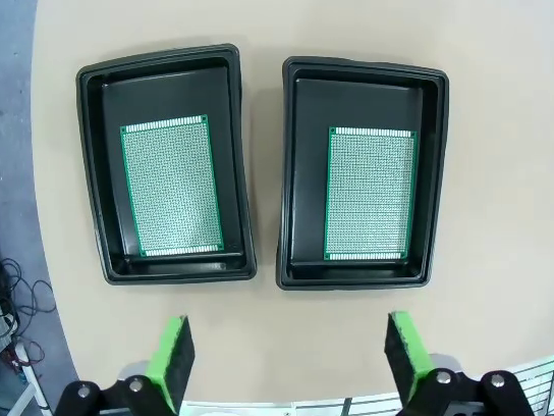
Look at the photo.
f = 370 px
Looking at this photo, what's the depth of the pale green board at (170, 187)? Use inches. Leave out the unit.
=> 12.1
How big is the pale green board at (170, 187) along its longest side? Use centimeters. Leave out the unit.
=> 12.0
